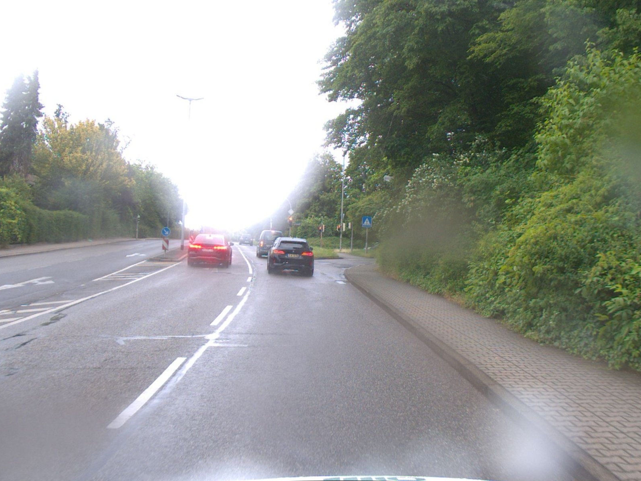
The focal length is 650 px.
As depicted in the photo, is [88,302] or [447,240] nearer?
[88,302]

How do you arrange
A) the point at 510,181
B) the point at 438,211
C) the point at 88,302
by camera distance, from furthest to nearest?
the point at 438,211
the point at 510,181
the point at 88,302

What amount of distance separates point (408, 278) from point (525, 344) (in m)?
13.0

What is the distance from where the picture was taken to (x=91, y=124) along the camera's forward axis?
63065 mm

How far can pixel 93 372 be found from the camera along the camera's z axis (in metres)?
7.39

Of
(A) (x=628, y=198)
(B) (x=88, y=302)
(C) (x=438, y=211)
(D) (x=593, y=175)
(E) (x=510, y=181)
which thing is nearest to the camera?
(A) (x=628, y=198)

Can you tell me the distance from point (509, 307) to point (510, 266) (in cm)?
79

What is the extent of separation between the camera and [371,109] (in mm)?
26409

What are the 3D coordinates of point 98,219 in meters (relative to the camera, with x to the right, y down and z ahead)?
(-21.59, -2.01, 63.72)

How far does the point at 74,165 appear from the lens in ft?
195

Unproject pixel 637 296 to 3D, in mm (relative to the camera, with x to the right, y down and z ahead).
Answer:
(3527, 594, 7092)

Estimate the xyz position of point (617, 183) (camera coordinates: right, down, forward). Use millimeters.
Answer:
(3917, -711, 8423)

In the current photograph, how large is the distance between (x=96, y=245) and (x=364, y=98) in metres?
33.9

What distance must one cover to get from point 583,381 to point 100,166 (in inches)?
2331

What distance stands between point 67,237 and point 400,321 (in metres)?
42.4

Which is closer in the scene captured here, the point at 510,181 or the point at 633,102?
the point at 633,102

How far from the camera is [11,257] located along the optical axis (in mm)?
31667

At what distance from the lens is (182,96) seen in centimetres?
4601

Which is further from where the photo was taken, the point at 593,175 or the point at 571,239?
the point at 593,175

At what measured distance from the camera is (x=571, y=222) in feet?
29.2

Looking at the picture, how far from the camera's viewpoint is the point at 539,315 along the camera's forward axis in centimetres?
986

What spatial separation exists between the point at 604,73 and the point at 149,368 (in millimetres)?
9293

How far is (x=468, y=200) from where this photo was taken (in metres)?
19.3
